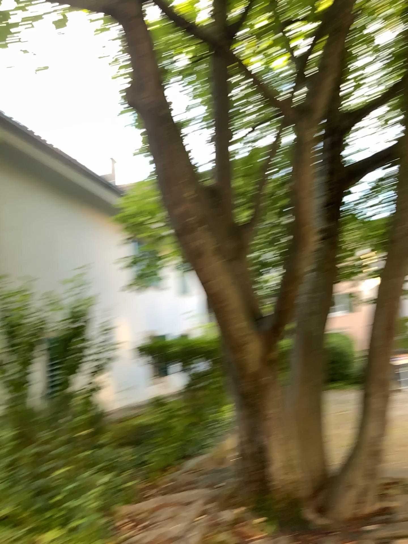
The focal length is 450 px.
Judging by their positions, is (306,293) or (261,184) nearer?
(306,293)

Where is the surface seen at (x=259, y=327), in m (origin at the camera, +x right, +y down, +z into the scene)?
(0.36, 0.40, 2.95)

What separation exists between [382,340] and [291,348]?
0.76 meters

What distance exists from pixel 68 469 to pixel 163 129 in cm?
256

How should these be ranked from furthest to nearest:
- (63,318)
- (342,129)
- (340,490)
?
(63,318), (340,490), (342,129)

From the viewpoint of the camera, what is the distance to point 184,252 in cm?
269

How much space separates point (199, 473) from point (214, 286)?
233 cm

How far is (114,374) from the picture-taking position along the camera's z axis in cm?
441

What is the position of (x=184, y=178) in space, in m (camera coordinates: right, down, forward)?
(-0.11, -0.51, 2.64)

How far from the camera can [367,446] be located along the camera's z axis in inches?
135

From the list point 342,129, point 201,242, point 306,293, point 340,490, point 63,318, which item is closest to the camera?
point 342,129

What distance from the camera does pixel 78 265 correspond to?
15.0 feet

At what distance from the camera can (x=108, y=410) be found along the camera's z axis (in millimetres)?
4367

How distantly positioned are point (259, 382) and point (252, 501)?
3.01 ft

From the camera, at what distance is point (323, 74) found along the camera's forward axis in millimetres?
2312

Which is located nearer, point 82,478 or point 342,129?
point 342,129

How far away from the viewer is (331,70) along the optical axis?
7.52ft

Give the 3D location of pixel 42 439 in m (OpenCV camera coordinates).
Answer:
(-1.18, 1.28, 3.35)

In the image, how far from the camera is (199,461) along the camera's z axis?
15.4 ft

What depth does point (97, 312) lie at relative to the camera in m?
4.64

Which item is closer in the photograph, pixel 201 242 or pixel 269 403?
pixel 201 242

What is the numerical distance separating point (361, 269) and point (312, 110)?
6.62 ft

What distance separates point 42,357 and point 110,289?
1.02 metres
